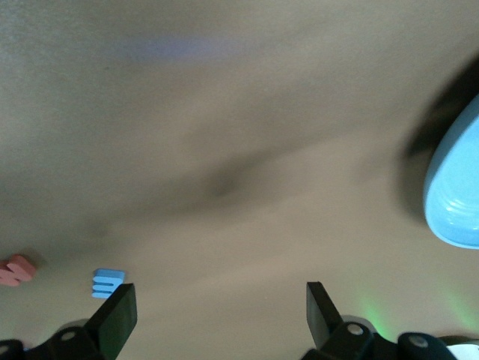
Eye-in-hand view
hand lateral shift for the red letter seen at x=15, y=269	Left: 0.164 m
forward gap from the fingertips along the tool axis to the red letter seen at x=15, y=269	0.059 m
